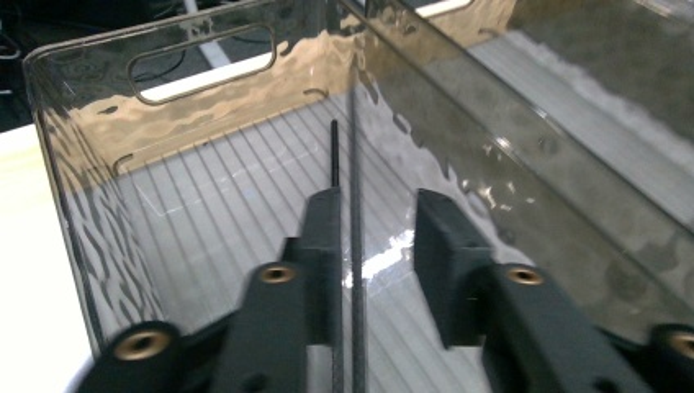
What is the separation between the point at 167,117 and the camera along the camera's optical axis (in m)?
0.216

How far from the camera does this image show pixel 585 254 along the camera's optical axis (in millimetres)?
133

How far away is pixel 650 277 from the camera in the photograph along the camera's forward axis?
0.103 meters

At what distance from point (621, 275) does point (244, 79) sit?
21.9cm

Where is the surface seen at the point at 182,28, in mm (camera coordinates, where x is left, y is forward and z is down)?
(85, 183, -87)

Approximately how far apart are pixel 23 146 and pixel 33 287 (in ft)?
0.364

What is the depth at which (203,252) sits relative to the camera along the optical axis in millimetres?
189

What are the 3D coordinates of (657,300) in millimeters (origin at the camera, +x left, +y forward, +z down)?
(-91, 103, 30)

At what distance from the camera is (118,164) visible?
0.215 m

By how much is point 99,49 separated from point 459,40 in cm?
26.5

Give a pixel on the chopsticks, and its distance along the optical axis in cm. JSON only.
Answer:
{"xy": [336, 159], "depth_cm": 22.8}

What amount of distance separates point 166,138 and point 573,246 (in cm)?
22.6

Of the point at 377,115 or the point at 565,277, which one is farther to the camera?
the point at 377,115

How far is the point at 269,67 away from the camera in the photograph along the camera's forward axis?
0.758ft

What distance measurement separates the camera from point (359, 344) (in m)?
0.169

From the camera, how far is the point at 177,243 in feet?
0.625

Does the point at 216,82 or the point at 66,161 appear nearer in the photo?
the point at 66,161

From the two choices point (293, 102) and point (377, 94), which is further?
point (293, 102)
